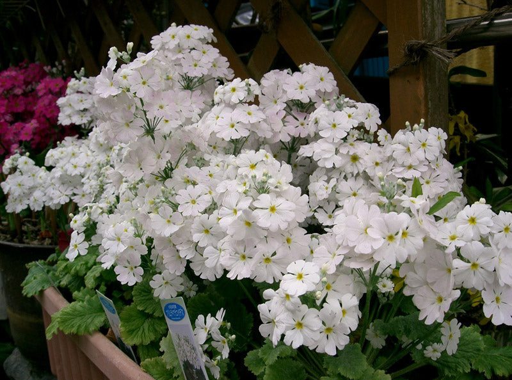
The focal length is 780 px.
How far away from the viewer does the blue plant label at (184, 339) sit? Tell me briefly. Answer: Depth: 30.2 inches.
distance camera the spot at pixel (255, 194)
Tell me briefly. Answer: Maybe 28.9 inches.
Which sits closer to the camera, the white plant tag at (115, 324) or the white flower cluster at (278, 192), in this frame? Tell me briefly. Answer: The closer one is the white flower cluster.
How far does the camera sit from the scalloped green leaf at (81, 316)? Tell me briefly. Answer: 36.7 inches from the camera.
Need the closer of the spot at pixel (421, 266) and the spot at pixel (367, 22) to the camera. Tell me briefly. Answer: Should be the spot at pixel (421, 266).
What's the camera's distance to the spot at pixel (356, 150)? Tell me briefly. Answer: The depth is 33.1 inches.
